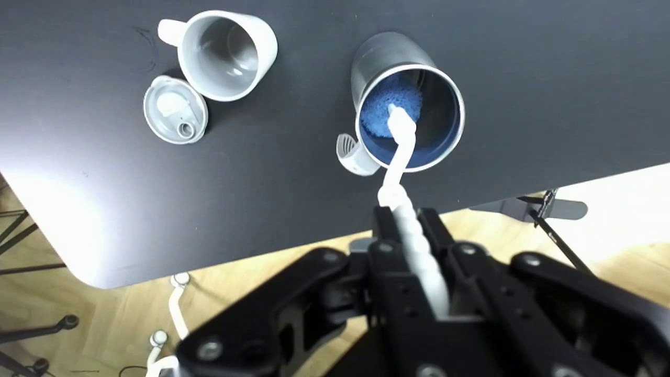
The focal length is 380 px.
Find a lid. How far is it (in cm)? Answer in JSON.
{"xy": [175, 108], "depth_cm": 52.9}
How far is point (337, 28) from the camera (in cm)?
48.9
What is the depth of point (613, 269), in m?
1.585
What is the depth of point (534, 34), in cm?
48.4
